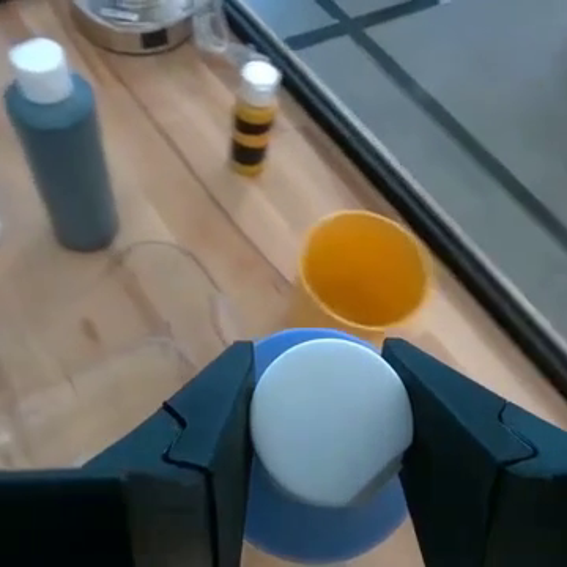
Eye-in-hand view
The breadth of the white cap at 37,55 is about 28mm.
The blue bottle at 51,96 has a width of 44mm.
